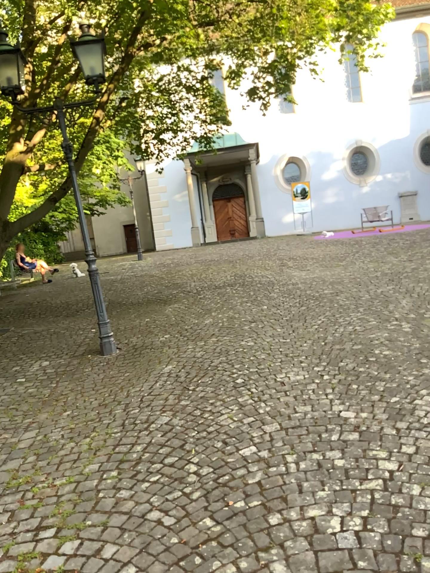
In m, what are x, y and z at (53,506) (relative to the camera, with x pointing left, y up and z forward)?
(0.82, -1.16, 2.43)

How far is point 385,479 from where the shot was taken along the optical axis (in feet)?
7.13

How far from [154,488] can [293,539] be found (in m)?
0.83

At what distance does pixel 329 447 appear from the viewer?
2.53m

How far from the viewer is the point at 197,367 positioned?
443 centimetres

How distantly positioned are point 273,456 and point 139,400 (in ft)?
5.12

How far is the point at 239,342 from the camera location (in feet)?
16.4

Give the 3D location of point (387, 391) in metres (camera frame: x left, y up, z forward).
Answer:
(-1.15, -0.74, 3.13)

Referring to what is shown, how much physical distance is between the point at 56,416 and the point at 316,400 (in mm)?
2035

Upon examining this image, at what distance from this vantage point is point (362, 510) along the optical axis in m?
1.99

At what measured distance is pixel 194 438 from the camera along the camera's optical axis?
2928mm

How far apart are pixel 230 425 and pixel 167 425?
0.45 metres

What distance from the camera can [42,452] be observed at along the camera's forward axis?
10.2 feet

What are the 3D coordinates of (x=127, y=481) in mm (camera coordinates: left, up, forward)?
(464, -1080, 2543)

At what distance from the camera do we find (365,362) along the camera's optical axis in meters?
3.77

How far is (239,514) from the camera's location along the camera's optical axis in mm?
2100
